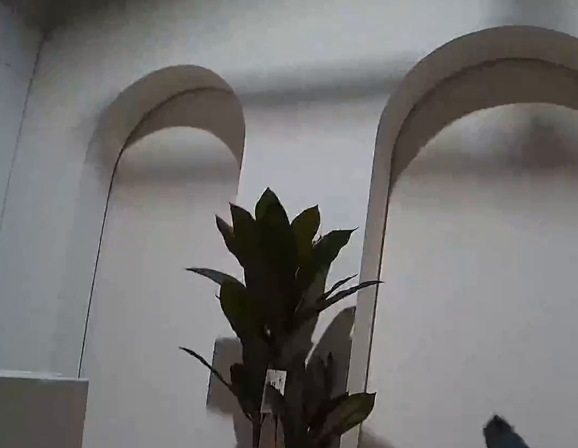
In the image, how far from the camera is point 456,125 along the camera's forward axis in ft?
6.079

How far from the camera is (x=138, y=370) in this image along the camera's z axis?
6.844ft

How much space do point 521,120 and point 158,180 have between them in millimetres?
1467

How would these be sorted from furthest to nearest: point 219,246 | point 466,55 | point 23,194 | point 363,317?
point 23,194 > point 219,246 > point 466,55 > point 363,317

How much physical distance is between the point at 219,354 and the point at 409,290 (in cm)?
68.6

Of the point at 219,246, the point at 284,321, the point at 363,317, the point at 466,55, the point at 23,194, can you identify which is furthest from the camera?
the point at 23,194

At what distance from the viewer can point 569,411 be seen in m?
1.415

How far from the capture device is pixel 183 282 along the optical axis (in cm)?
211.9

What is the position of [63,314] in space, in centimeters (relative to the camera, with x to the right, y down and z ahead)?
(-94.8, 35.9, 215.8)

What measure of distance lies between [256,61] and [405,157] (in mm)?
666

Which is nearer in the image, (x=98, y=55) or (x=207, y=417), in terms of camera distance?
(x=207, y=417)

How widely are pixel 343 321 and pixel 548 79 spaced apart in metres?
1.079

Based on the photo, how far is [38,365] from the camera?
2076 millimetres

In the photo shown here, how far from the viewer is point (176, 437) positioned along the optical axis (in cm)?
192.0

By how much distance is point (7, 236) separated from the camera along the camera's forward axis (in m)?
2.341

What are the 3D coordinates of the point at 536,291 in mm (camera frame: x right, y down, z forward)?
(770, 192, 1568)

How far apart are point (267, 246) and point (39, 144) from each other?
1511 millimetres

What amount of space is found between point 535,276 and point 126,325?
160.0cm

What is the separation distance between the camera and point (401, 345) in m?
1.697

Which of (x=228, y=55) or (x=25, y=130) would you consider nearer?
(x=228, y=55)

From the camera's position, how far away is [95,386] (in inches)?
84.96

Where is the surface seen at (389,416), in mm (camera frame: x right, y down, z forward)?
(329, 623, 1641)

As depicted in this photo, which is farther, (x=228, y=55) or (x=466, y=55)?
(x=228, y=55)
